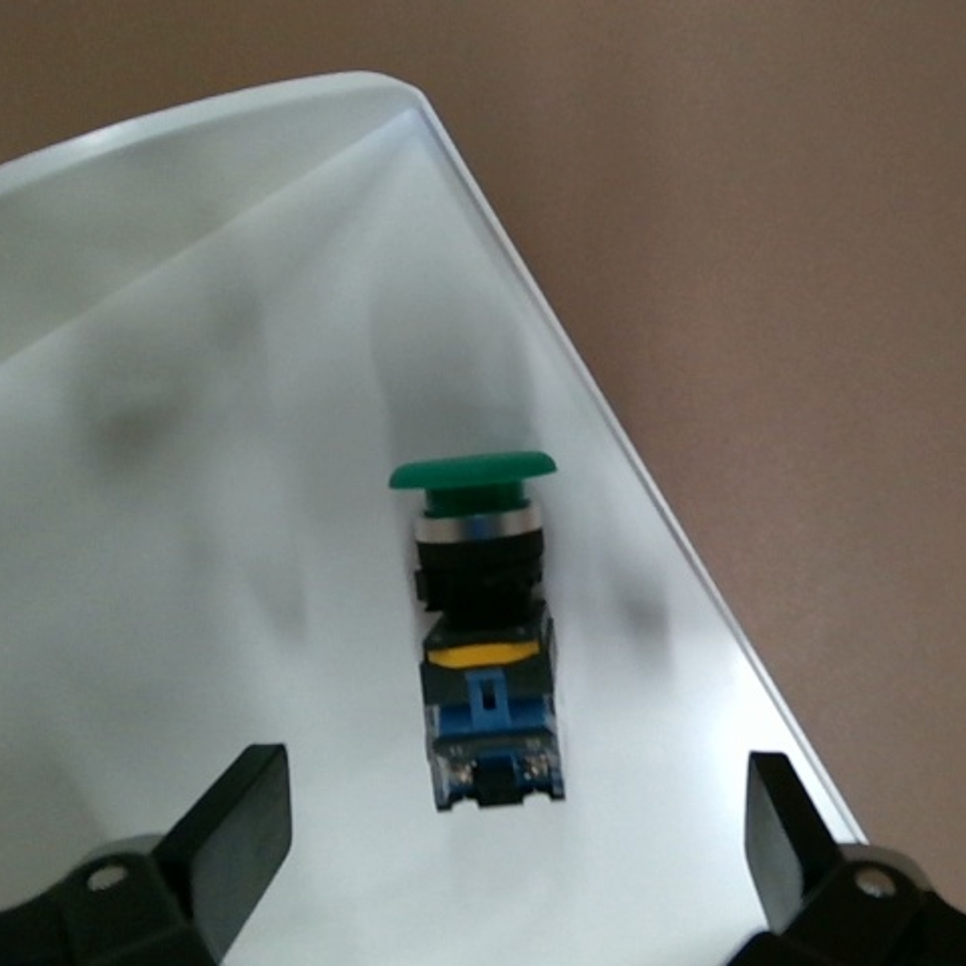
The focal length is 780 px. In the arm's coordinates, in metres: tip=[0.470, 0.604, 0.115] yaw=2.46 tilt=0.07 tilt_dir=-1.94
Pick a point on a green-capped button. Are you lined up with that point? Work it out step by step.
Green-capped button: pixel (481, 624)
Going straight down, the gripper lands at: (528, 754)
Offset right in the picture ≈ -0.010 m
Offset up in the picture ≈ 0.028 m
Picture right, in the arm's axes = (cos(yaw), sin(yaw)) = (cos(2.46), sin(2.46)) = (-0.777, 0.630)
Picture up, in the arm's axes = (-sin(yaw), cos(yaw)) = (-0.630, -0.777)
Move = offset right · picture right + offset up · picture up = -0.010 · (-0.777, 0.630) + 0.028 · (-0.630, -0.777) = (-0.010, -0.028) m
Goal = tip + move = (0.470, 0.604) + (-0.010, -0.028) = (0.460, 0.576) m
Distance to move = √((-0.010)² + (-0.028)²) = 0.030 m
Lined up (within 0.02 m)? 0.030 ≥ 0.02, so no
